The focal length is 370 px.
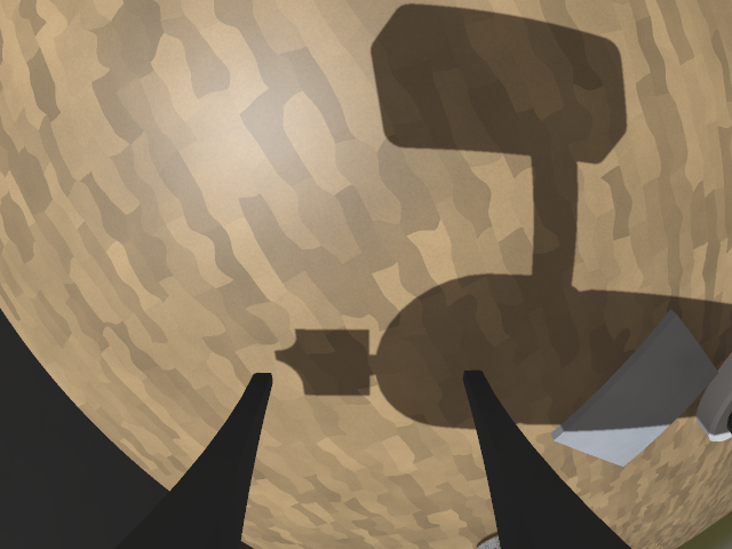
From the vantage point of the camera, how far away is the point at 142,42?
0.084m

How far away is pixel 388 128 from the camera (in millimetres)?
98

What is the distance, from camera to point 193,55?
0.287ft

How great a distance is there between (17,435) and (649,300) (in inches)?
20.29

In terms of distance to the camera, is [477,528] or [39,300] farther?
[477,528]

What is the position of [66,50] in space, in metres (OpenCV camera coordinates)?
(-0.105, -0.078, 0.081)

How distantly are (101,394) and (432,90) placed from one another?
0.656ft

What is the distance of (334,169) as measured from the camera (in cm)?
10.4

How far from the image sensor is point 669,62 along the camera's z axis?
82mm

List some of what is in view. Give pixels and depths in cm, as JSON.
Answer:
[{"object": "tile", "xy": [641, 396], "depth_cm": 14.2}]

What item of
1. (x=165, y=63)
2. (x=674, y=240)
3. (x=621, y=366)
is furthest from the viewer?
(x=621, y=366)

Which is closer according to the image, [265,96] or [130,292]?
[265,96]

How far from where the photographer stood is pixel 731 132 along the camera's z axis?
0.293ft

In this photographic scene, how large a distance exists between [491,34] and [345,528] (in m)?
0.261

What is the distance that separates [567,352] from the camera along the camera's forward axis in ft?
0.437

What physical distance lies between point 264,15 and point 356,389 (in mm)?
134

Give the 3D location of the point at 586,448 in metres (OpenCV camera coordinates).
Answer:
(0.118, 0.093, 0.157)

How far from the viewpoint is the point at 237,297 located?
12.2cm
